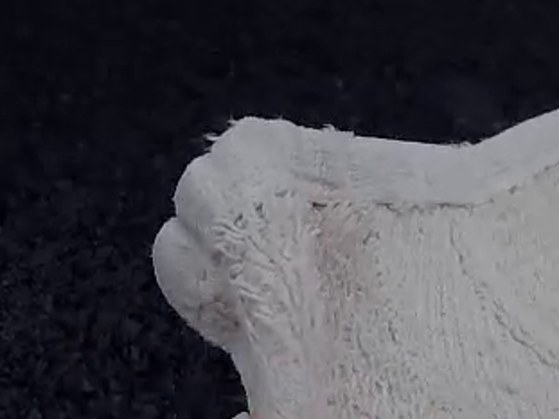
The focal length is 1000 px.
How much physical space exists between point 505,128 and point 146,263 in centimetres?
7.9

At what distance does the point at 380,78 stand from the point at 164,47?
4.5 centimetres

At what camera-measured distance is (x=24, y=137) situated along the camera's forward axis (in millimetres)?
181

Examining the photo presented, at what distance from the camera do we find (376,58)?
0.205 meters

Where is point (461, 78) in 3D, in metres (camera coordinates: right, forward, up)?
(0.038, 0.206, 0.028)

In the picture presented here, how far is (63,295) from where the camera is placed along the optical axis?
164 mm

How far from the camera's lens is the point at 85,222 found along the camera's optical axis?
6.80 inches

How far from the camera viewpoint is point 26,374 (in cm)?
15.5

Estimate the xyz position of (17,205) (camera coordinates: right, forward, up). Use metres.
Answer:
(-0.047, 0.173, 0.001)

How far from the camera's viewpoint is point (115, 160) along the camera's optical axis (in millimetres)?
181

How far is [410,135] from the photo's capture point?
19.4 cm

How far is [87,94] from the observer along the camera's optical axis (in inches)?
7.45

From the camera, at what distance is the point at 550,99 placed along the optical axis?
20.6 centimetres

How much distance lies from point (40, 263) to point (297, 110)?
5.9 centimetres

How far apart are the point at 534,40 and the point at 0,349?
0.135 metres

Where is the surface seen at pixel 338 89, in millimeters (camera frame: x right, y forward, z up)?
(12, 198, 24)

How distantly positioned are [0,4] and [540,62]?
11.9 cm
